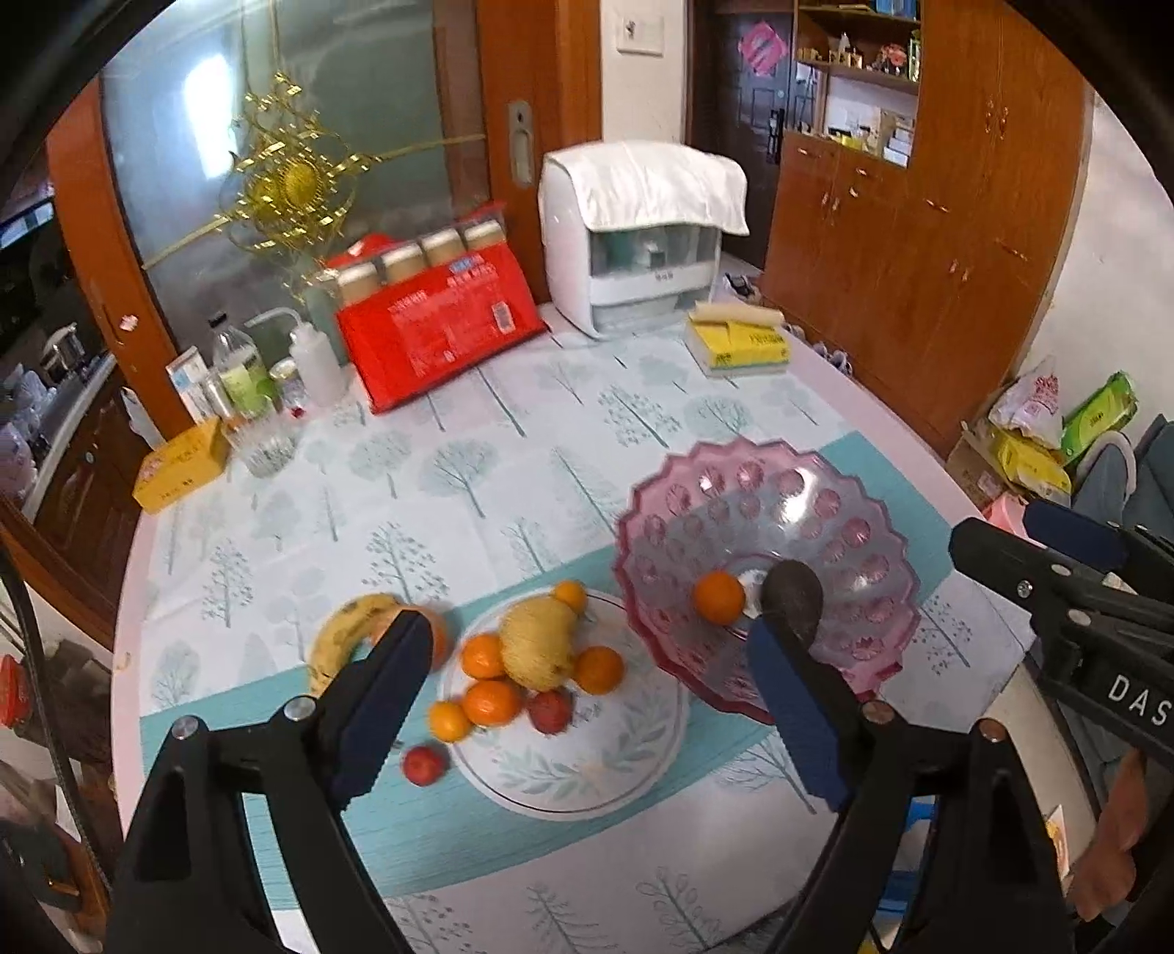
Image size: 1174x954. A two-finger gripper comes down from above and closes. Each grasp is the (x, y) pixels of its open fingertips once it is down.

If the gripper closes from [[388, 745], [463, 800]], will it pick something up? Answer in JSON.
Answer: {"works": true}

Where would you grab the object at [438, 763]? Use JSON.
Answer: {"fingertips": [[404, 748], [451, 789]]}

